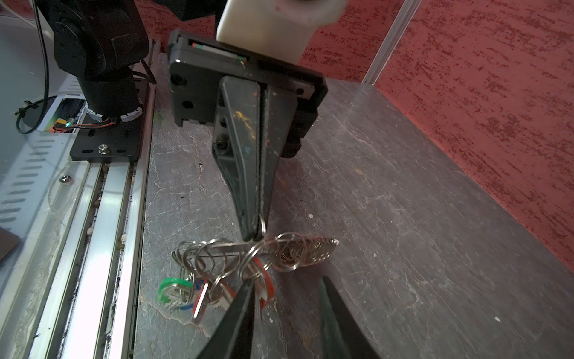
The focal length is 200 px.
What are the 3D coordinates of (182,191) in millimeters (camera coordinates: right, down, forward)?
(-134, 22, 269)

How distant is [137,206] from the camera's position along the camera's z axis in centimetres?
24.1

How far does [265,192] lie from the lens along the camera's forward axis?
10.6cm

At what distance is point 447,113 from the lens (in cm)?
58.5

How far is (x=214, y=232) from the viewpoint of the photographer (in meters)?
0.246

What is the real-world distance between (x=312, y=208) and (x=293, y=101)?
0.214 m

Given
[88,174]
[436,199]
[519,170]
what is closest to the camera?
[88,174]

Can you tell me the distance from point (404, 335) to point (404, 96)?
27.27 inches

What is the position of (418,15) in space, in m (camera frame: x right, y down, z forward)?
(0.430, -0.475, 0.644)

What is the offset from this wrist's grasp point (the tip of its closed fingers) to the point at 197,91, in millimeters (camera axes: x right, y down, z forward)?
(-50, -96, 25)

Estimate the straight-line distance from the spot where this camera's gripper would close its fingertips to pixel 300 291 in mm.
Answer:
156

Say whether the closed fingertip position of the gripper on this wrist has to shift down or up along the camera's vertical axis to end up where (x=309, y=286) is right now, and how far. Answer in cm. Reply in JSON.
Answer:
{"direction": "down", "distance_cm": 7.3}

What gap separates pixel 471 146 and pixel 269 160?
66.9cm

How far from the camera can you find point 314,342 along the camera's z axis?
20.3 cm

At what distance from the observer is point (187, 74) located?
0.108 meters

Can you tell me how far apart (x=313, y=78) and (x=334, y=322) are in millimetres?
132

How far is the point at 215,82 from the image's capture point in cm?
11.4

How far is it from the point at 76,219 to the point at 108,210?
27 millimetres

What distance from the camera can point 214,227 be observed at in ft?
0.820

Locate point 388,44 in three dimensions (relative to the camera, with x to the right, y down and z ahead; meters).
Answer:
(0.374, -0.433, 0.718)

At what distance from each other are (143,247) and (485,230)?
573 mm

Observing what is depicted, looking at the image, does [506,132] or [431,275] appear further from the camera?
[506,132]

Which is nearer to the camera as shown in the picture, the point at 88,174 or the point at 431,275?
the point at 88,174

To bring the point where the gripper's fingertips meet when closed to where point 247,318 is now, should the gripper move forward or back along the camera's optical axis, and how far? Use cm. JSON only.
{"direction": "back", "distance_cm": 1.9}

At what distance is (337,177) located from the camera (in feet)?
1.228

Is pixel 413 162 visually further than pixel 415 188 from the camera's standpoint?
Yes

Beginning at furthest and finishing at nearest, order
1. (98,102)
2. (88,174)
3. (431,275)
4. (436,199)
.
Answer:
(436,199)
(431,275)
(98,102)
(88,174)
